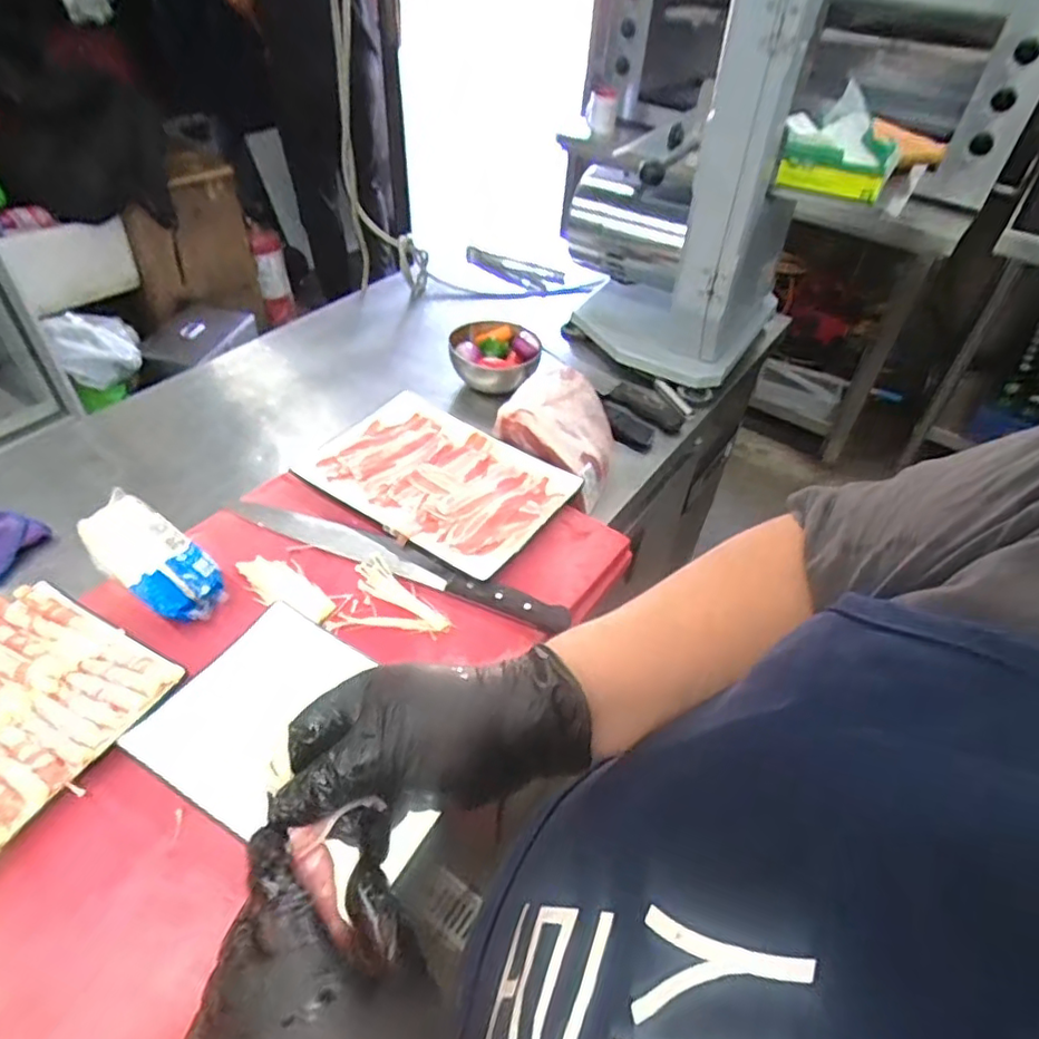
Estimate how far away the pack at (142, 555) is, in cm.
66.8
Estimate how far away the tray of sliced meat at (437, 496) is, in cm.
79.5
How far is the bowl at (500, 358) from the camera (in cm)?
103.0
